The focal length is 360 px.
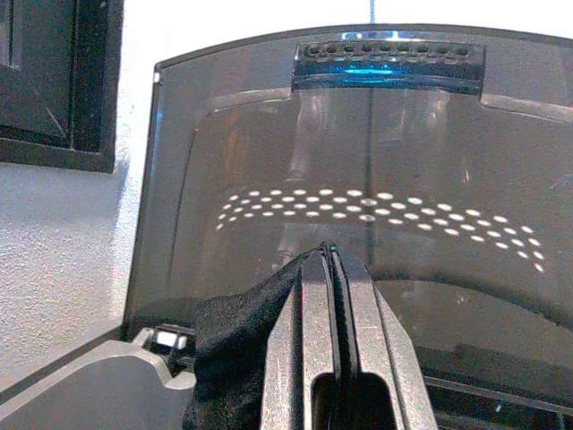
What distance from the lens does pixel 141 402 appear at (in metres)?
0.311

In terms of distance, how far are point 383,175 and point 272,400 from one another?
0.902ft

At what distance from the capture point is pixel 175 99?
36.3 cm

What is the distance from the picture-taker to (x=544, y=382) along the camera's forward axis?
29.0 centimetres

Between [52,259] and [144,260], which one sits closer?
[144,260]

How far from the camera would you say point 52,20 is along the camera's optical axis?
1.524ft

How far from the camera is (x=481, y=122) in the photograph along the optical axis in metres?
0.297

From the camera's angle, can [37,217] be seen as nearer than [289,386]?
No

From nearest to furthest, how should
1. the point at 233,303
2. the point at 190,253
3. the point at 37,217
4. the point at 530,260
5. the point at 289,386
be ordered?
1. the point at 289,386
2. the point at 233,303
3. the point at 530,260
4. the point at 190,253
5. the point at 37,217

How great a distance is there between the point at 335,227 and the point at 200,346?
0.758 feet

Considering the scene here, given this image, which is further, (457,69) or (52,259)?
(52,259)

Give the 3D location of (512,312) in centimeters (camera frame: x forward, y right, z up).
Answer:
(30.0, 18.9, -8.4)

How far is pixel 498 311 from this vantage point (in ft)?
0.992

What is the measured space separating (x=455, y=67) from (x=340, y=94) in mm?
96

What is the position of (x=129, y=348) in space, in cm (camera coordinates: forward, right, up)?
(32.6, -14.2, -12.4)

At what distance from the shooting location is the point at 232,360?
0.107 m

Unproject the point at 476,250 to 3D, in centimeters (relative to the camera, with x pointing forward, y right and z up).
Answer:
(30.4, 16.1, -3.3)

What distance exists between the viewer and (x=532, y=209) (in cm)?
28.9

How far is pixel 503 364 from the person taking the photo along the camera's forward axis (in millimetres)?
300

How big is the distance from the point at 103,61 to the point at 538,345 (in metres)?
0.594

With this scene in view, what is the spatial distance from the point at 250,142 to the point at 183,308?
0.573 ft

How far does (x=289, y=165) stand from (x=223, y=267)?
118 mm

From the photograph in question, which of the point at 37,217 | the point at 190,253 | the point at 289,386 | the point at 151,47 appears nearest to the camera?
the point at 289,386
